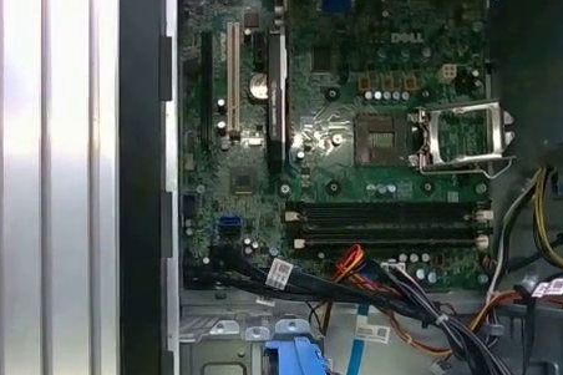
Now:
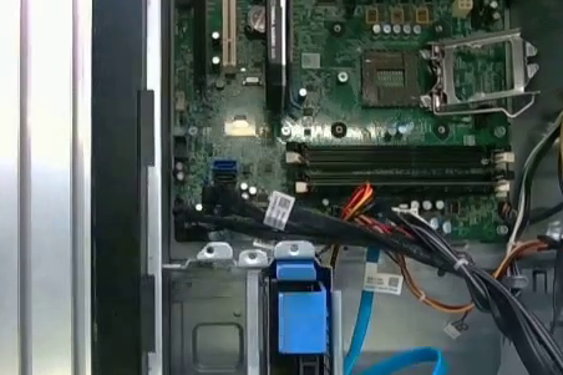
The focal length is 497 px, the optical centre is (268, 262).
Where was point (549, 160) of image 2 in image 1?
[527, 213]
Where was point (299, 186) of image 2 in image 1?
[297, 242]
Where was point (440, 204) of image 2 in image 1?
[425, 257]
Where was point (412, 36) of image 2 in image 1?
[401, 101]
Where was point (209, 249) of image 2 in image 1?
[220, 325]
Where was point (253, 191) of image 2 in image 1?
[255, 245]
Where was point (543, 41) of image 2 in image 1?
[519, 110]
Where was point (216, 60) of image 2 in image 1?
[221, 124]
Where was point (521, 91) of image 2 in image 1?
[499, 156]
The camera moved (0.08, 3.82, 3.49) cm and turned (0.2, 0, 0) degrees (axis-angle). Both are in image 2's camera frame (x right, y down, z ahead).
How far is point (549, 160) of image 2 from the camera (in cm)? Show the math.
In image 1: (527, 213)
Lens distortion: small
Without the rotation = (527, 213) rotated by (-0.2, 0, 0) degrees = (527, 215)
Shift in y = 215 - 160 = 55 px
Pixels from centre = 215 - 262 = -47 px
Depth = (focal length · move down - pixels from centre · move ahead) / shift = (497 · 3.82 - (-47) · 3.49) / 55 = (1898.54 - (-164.03)) / 55 = 2062.57 / 55 = 37.5 cm
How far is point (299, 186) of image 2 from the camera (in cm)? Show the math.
In image 1: (297, 242)
Lens distortion: small
Without the rotation = (297, 242) rotated by (-0.2, 0, 0) degrees = (297, 244)
Shift in y = 244 - 186 = 58 px
Pixels from centre = 244 - 262 = -18 px
Depth = (focal length · move down - pixels from centre · move ahead) / shift = (497 · 3.82 - (-18) · 3.49) / 58 = (1898.54 - (-62.82)) / 58 = 1961.36 / 58 = 33.8 cm
